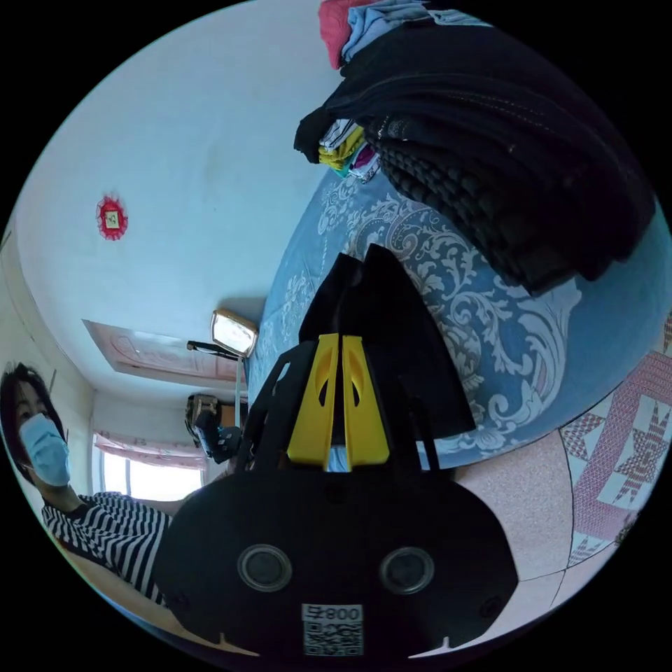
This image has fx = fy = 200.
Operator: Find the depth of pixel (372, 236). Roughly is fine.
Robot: 32 cm
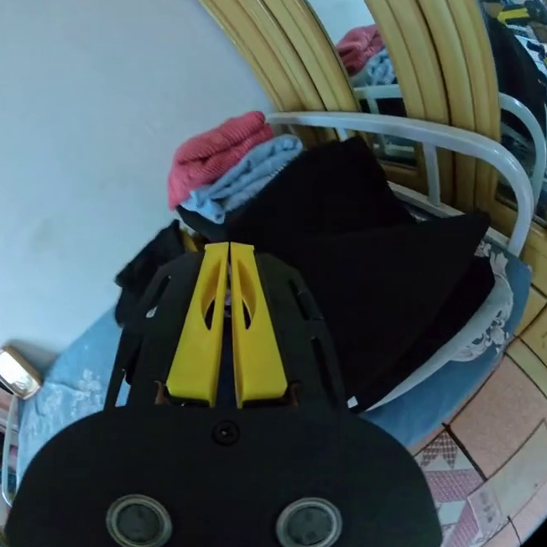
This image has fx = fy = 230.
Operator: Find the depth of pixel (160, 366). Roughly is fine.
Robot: 6 cm
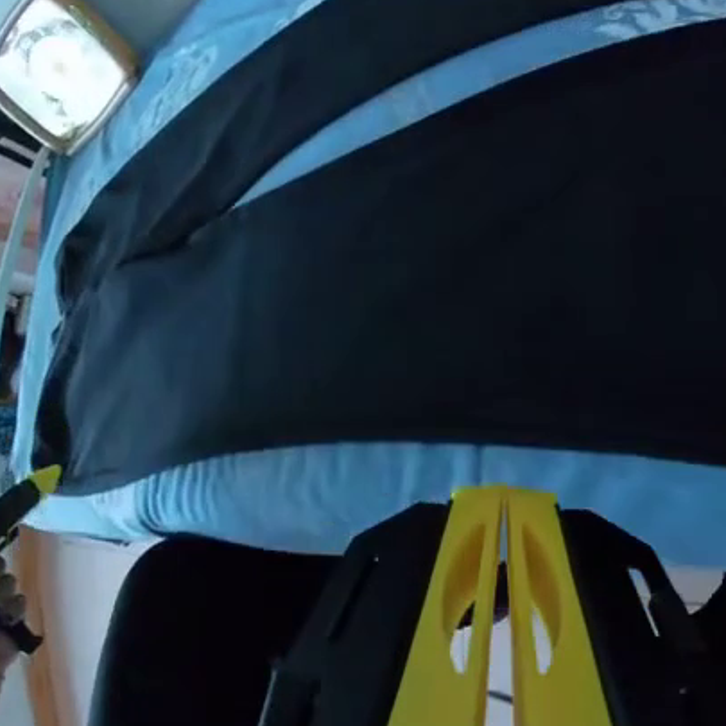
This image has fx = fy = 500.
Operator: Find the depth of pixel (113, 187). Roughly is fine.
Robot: 79 cm
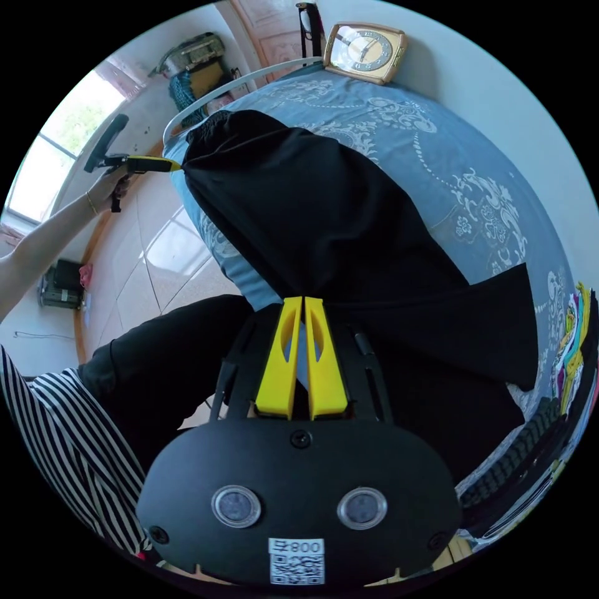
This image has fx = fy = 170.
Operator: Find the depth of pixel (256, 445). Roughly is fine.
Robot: 4 cm
